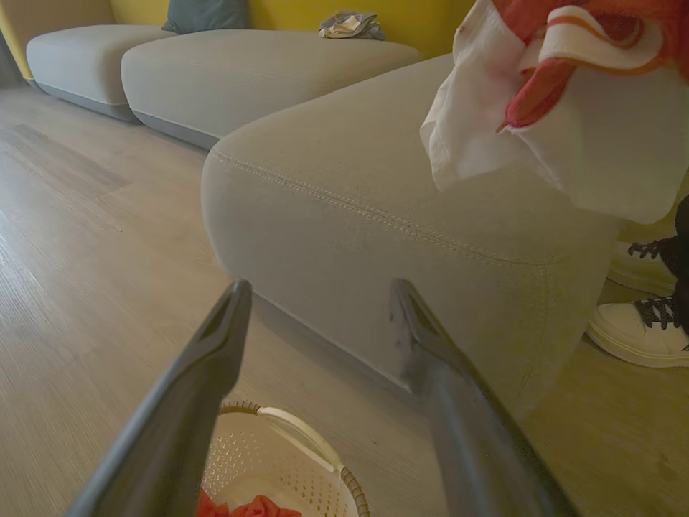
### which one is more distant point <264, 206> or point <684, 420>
point <684, 420>

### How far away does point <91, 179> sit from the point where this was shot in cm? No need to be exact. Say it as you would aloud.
one hundred twenty-one centimetres

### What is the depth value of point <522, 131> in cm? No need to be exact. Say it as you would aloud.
nineteen centimetres

